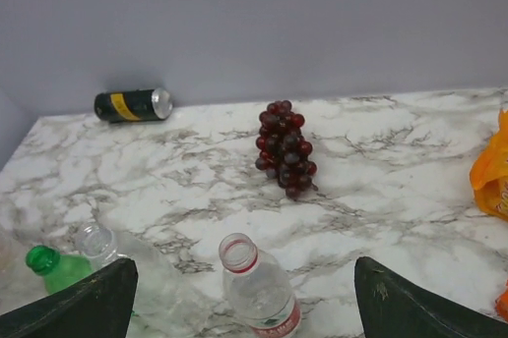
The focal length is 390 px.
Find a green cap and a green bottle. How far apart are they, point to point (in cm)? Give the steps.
Green cap: at (41, 259), depth ≈ 40.0 cm
Green bottle: at (58, 269), depth ≈ 41.0 cm
Difference in the image plane ≈ 1.7 cm
Depth difference = 41.0 - 40.0 = 1.0 cm
Distance = √(difference in the image plane² + depth difference²) = √(1.7² + 1.0²) = 2.0 cm
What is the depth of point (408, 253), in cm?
45.6
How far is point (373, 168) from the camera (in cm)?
53.8
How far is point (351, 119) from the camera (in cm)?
60.2
